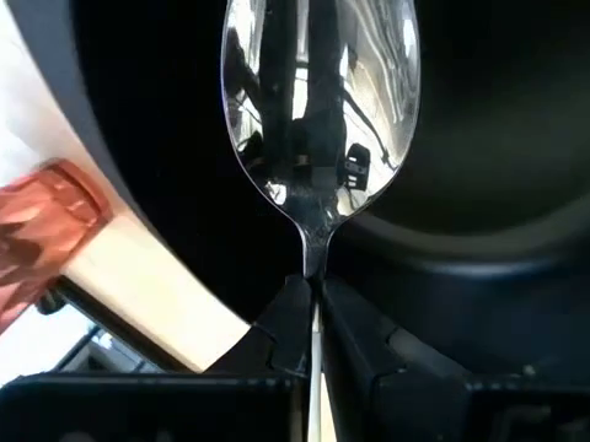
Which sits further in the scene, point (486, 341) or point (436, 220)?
point (436, 220)

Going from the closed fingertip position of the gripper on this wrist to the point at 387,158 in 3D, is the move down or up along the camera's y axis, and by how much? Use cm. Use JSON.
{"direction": "up", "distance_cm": 3.5}

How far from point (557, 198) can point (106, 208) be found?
0.279 metres

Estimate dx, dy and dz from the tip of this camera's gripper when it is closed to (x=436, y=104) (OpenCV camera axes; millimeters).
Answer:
(39, -57, 18)

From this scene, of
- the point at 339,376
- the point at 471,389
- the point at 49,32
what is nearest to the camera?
the point at 471,389

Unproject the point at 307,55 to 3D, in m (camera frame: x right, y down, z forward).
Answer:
(0.003, -0.038, 0.092)

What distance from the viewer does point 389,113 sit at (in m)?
0.096

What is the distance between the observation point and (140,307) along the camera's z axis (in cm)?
42.2

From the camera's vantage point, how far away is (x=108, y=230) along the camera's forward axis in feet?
1.073

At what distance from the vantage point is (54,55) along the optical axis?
7.78 inches

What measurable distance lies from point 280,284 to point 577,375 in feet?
0.315

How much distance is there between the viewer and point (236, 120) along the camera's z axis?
0.324 feet

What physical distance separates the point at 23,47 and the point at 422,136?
0.218m

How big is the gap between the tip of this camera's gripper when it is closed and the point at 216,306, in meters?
0.226

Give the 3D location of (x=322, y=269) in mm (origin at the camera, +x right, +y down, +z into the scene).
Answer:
(7, 13, 104)

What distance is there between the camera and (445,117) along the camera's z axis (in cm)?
12.9

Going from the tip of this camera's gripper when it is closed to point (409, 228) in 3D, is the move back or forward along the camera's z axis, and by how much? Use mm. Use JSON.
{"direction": "forward", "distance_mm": 52}

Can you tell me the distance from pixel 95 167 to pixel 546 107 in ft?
0.846

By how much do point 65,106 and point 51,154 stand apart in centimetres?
8.0

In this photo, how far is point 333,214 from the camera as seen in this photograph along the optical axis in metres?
0.102

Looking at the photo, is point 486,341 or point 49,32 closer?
point 486,341

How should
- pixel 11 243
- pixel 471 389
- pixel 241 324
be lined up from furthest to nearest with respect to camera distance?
pixel 241 324
pixel 11 243
pixel 471 389

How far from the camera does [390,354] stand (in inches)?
2.52

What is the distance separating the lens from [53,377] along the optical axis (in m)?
0.033

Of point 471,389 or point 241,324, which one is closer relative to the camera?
point 471,389

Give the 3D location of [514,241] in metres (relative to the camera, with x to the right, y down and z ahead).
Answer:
(0.077, 0.007, 0.142)
